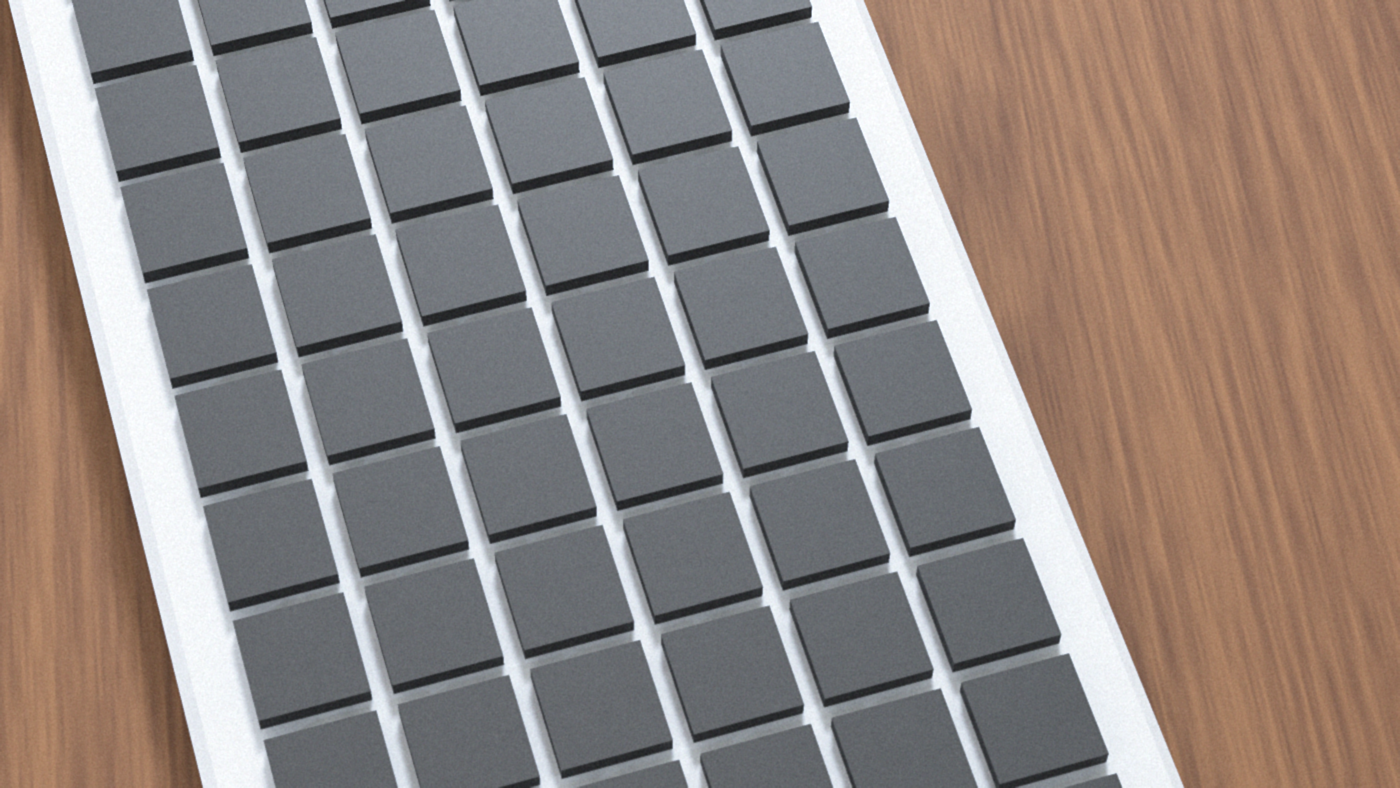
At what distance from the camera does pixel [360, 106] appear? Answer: 507 mm
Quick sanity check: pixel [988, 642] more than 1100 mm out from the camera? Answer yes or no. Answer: No
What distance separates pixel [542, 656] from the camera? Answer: 464 mm
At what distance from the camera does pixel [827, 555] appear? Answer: 469 mm
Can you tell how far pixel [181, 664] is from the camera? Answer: 463 mm
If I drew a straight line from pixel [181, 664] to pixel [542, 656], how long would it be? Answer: 51 mm
